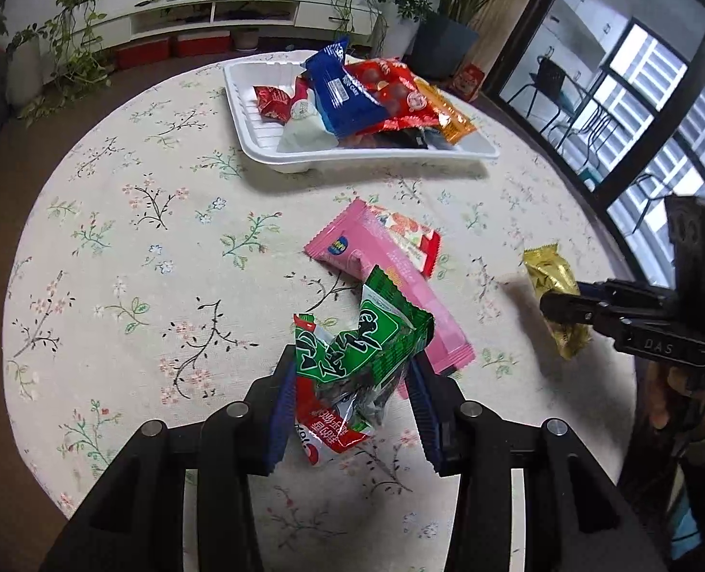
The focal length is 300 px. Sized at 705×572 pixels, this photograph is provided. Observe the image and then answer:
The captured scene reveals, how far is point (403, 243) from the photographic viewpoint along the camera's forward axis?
0.720 feet

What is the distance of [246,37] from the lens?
51.37 inches

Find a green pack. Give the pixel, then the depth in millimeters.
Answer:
[362, 349], 115 millimeters

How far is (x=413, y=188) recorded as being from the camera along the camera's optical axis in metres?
0.26

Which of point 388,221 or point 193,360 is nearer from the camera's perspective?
point 193,360

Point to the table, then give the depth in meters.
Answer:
(121, 258), 0.155 meters

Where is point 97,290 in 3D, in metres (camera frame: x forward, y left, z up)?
(0.140, 0.163, -0.004)

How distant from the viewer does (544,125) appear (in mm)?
2340

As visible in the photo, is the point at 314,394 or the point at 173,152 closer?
the point at 314,394

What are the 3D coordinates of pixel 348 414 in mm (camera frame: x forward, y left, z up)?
(115, 2, -53)

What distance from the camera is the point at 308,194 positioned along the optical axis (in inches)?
8.77

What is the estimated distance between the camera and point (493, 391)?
18.2 centimetres

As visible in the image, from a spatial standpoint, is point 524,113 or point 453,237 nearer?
point 453,237

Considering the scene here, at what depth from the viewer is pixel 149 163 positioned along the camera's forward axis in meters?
0.20

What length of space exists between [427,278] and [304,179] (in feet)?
0.41

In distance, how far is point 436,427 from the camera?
74mm

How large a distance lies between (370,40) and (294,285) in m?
2.51

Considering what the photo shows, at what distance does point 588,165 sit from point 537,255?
3.17 meters

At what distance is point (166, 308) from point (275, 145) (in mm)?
172
